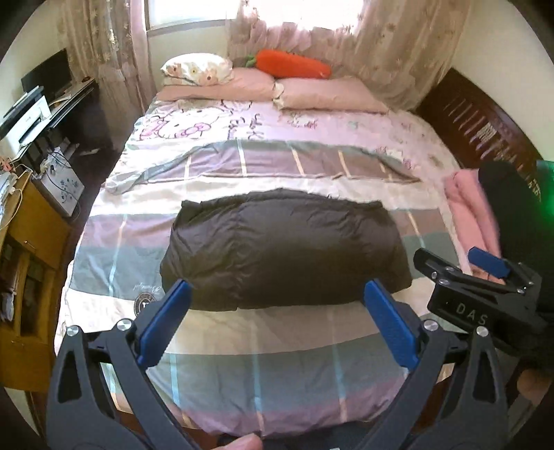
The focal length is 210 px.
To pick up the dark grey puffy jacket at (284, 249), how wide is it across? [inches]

11.5in.

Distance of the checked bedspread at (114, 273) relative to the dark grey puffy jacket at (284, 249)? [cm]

50.3cm.

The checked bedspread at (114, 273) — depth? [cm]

48.0cm.

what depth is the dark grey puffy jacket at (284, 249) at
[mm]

437mm.

